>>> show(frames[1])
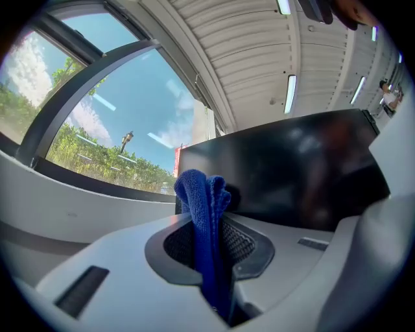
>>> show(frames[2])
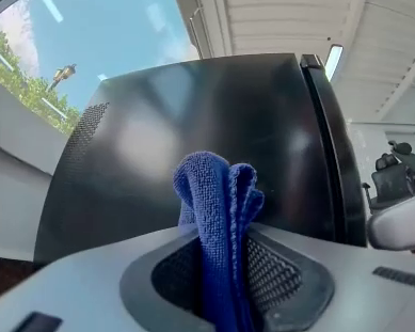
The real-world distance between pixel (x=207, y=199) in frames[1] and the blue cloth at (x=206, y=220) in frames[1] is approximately 0.018 m.
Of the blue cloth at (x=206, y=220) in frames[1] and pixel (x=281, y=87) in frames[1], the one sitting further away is pixel (x=281, y=87) in frames[1].
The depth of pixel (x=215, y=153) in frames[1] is 0.143 m.
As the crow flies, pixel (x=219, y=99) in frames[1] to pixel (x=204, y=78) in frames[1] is 0.648 m.
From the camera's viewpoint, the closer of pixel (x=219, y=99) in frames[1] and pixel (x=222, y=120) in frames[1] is pixel (x=219, y=99) in frames[1].
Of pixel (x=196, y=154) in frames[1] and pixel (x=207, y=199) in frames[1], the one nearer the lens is pixel (x=207, y=199) in frames[1].
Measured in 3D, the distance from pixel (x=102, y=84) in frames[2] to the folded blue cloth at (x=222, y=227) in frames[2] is 0.320 m.
